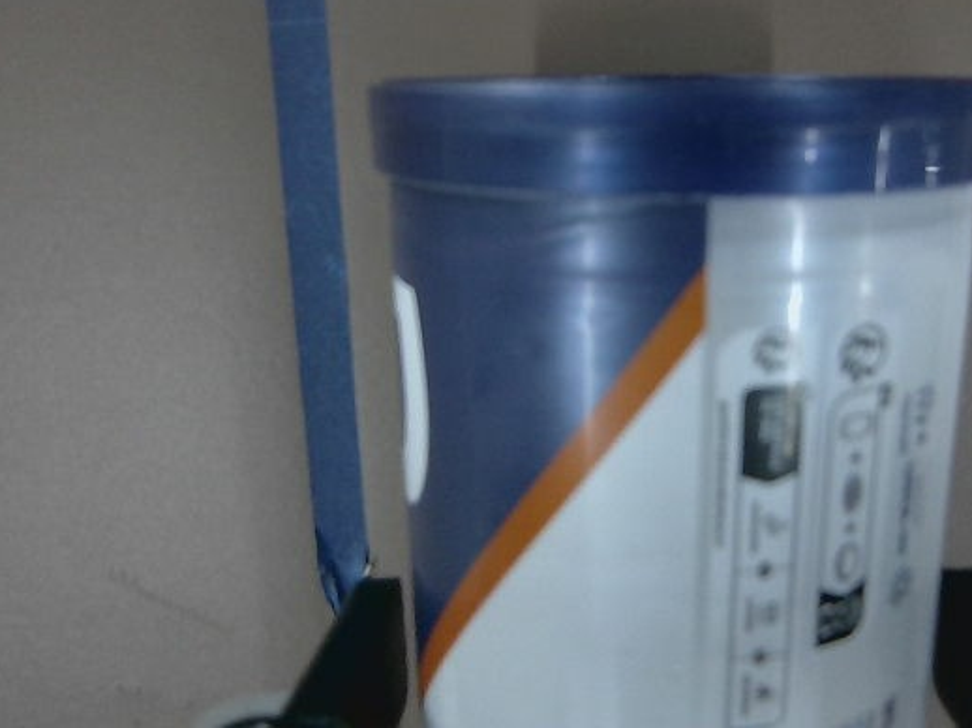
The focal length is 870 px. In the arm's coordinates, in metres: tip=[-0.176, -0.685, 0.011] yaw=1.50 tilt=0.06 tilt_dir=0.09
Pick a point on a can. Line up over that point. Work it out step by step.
Can: at (745, 389)
Going straight down, the gripper lands at: (659, 567)
Error right in the image: about 0.004 m
Error up in the image: about 0.058 m
Image right, in the arm's axes = (cos(yaw), sin(yaw)) = (cos(1.50), sin(1.50)) = (0.071, 0.997)
Image up, in the arm's axes = (-sin(yaw), cos(yaw)) = (-0.997, 0.071)
Move = error right * image right + error up * image up = 0.004 * (0.071, 0.997) + 0.058 * (-0.997, 0.071) = (-0.058, 0.008) m
Target = tip + move = (-0.176, -0.685) + (-0.058, 0.008) = (-0.234, -0.677) m
Distance to move = sqrt((-0.058)^2 + 0.008^2) = 0.059 m
Lined up to begin with (within 0.02 m)? 0.059 >= 0.02, so no
